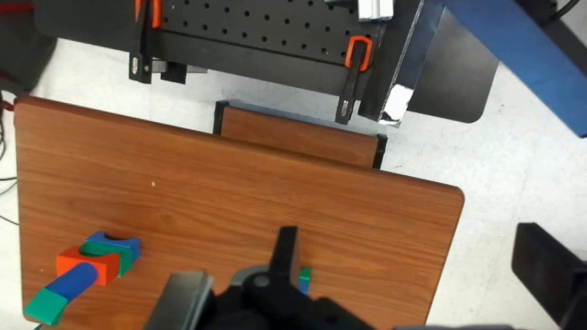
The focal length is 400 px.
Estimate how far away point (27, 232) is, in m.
0.568
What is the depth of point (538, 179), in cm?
124.0
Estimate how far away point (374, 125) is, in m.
1.221
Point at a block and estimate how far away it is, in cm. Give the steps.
Location: (46, 306)
Edge pixels: (32, 299), (62, 314)
Size in the image = √((62 - 32)² + (314 - 299)²) = 34 px
Physical size ≈ 3.4 cm
Distance = focal length × physical size / size in the image = 400 × 3.4 / 34 = 40.0 cm
